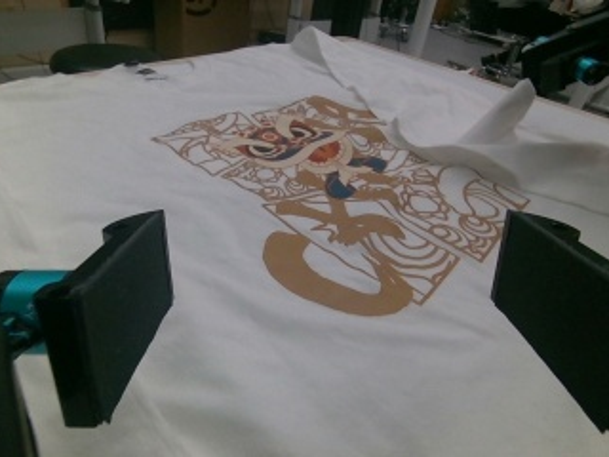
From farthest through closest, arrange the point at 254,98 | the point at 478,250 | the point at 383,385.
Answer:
the point at 254,98, the point at 478,250, the point at 383,385

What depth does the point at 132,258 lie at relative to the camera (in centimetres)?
8.3

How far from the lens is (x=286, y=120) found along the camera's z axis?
0.379 m

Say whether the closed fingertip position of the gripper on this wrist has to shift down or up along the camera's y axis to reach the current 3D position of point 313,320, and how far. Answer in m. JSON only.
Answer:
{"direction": "down", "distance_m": 0.035}

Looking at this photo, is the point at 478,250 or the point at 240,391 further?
the point at 478,250

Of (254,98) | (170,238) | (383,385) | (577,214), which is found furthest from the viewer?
(254,98)

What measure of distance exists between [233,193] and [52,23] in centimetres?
176.7

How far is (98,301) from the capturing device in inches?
2.70

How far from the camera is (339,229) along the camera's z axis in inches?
9.78

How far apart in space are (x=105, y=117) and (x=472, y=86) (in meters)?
0.478

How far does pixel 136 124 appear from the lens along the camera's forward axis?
1.069 feet

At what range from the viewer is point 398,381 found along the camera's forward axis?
0.547ft

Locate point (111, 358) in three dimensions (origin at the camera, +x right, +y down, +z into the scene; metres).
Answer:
(-0.034, 0.023, 0.072)

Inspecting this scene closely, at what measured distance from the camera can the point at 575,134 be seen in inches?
18.13

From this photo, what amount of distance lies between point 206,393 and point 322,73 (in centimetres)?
42.4

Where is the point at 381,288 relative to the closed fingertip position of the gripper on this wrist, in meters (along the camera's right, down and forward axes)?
(0.031, 0.024, 0.098)

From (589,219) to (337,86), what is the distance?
0.901 ft

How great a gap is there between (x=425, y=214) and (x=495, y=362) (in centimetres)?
11.7

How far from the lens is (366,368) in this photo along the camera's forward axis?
169 mm

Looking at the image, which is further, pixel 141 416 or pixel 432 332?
pixel 432 332

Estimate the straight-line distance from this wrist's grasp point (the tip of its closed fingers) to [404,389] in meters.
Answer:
0.084

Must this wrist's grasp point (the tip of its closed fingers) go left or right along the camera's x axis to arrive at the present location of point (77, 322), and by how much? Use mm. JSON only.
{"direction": "left", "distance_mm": 43}

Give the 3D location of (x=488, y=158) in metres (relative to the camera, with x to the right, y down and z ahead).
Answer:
(0.152, -0.058, 0.344)

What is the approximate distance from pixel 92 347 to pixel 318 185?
23.1 cm

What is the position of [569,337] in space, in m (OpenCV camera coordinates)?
(0.051, 0.021, 0.080)

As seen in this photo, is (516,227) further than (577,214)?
No

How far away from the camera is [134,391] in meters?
0.143
